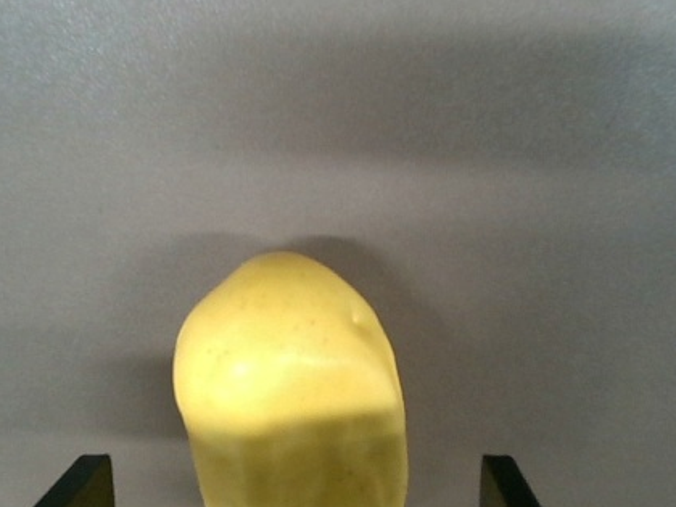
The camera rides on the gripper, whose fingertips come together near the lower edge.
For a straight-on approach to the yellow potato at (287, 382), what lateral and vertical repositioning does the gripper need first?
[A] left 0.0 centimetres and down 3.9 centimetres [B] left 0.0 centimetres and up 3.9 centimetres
B
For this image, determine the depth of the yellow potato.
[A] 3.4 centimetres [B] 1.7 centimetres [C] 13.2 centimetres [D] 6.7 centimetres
C
